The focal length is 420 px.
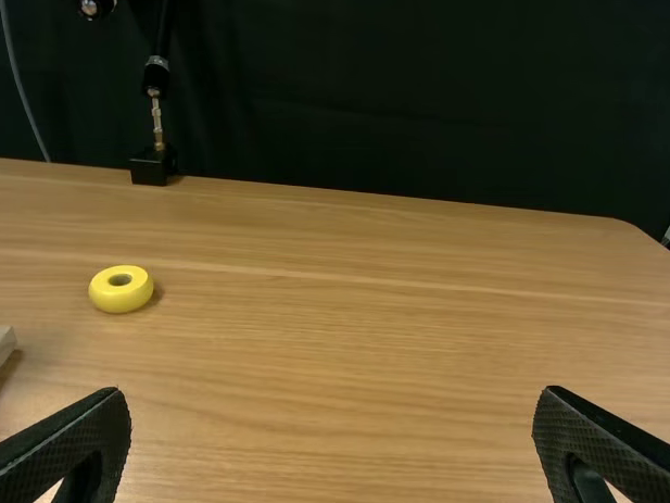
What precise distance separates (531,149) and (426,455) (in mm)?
591

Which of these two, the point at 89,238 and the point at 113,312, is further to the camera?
the point at 89,238

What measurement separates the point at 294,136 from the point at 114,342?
469mm

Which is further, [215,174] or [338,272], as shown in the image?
[215,174]

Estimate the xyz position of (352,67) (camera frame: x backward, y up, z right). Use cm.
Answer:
(-63.9, 27.7, 2.6)

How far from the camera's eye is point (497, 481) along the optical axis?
250mm

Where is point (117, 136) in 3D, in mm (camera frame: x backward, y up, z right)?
(-685, 189, -357)

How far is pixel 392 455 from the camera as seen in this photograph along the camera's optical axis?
257 millimetres

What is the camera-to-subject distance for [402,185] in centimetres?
73.0

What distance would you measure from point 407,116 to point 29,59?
585 millimetres

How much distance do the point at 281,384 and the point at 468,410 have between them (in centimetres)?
13.3

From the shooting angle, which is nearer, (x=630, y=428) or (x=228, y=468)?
(x=630, y=428)

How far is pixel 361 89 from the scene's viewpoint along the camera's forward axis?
65.4 cm

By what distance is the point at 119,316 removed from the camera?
33.8cm

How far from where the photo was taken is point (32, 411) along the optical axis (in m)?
0.254

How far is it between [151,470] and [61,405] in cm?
8.0

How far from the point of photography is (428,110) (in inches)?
26.28

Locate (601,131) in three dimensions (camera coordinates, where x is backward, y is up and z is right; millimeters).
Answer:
(-680, 192, 428)

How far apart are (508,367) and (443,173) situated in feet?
1.464

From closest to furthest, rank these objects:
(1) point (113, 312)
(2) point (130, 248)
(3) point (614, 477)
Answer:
(3) point (614, 477)
(1) point (113, 312)
(2) point (130, 248)

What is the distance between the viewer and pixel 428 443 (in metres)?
0.268

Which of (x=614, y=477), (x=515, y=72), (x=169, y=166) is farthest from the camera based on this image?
(x=515, y=72)

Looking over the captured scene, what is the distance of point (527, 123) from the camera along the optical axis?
0.676m
